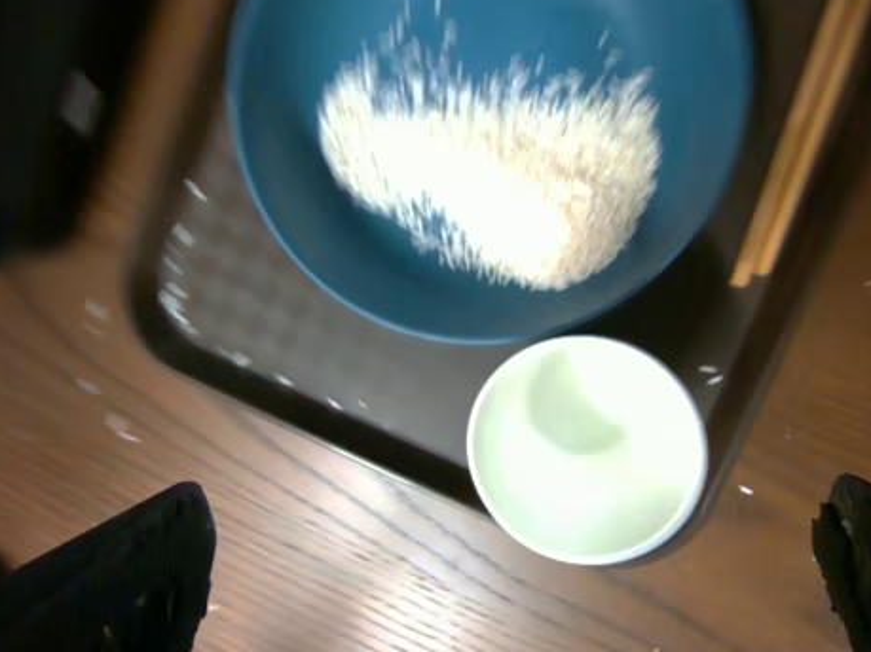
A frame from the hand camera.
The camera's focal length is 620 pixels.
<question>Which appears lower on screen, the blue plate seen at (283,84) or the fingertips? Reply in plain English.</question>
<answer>In the photo, the fingertips appear lower than the blue plate seen at (283,84).</answer>
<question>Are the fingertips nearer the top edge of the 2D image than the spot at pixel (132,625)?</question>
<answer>Yes.</answer>
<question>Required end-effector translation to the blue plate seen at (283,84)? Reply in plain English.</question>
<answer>Roughly 0.099 metres to the left, 0.049 metres up and 0.215 metres forward.</answer>
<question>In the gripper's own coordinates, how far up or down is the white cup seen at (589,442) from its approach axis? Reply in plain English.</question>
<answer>The gripper's vertical error to the white cup seen at (589,442), expressed in its own frame, is 0.097 metres down.</answer>
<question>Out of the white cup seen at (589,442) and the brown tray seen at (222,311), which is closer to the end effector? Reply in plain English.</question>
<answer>The white cup — that one's closer.</answer>
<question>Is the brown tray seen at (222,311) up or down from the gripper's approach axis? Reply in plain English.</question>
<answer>To aim directly at the brown tray seen at (222,311), the end effector must shift, in its own frame, down.</answer>
